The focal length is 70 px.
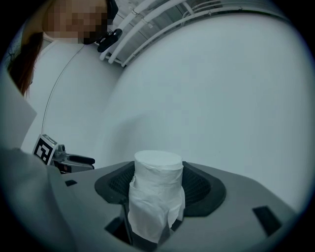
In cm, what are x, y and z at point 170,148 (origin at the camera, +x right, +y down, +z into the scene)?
(2.9, 5.2, 16.5)

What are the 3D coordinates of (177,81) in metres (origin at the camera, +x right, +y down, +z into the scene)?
(0.064, -0.140, 0.212)

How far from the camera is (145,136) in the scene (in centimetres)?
22.8

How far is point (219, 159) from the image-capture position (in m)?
0.099

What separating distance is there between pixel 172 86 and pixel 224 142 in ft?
0.684

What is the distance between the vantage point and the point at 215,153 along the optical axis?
0.107 metres

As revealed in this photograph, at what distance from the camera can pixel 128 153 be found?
0.853 ft

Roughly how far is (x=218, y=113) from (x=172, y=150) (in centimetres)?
12.4

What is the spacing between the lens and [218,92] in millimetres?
128

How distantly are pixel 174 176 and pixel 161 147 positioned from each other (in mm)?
115

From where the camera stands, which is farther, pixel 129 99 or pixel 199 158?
pixel 129 99

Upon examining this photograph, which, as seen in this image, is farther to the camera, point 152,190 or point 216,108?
point 216,108

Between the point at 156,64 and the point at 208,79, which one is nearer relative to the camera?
the point at 208,79

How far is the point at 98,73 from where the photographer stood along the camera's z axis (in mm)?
897

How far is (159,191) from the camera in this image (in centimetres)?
6.1

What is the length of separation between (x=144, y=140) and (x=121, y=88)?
71.4 cm

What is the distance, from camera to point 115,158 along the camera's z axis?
32.1 centimetres
